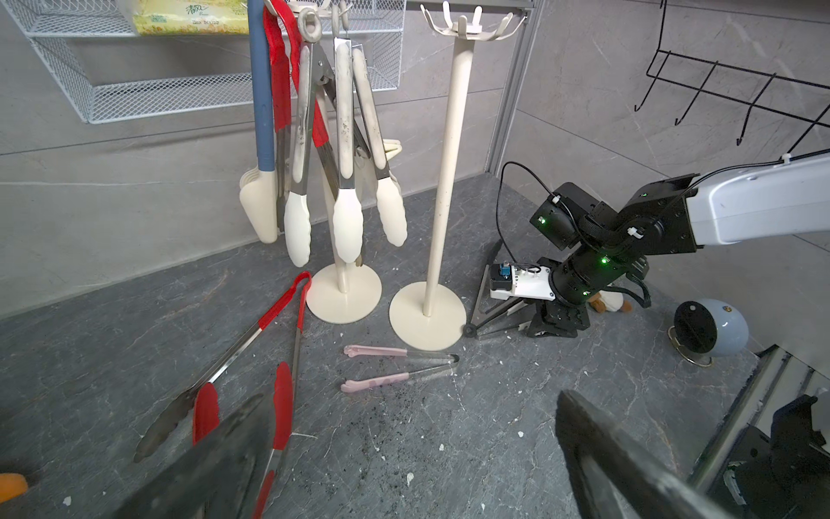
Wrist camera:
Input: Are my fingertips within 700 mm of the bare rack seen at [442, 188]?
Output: Yes
